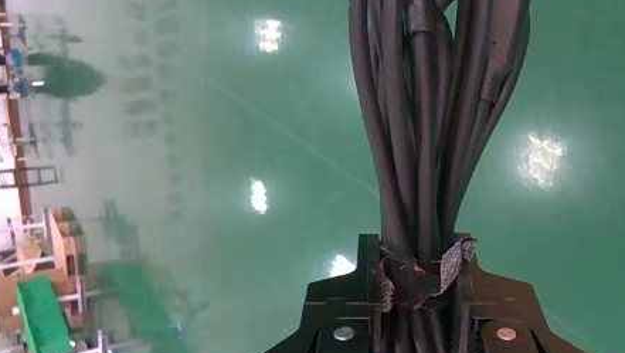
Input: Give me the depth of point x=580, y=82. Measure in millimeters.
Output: 462 millimetres
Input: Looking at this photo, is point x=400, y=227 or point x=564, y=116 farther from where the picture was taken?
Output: Point x=564, y=116
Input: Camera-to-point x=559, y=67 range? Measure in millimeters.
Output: 477 millimetres
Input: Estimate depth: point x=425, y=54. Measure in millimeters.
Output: 137 millimetres
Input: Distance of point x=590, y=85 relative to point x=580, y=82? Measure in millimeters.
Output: 9 millimetres
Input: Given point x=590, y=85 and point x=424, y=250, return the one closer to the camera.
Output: Point x=424, y=250
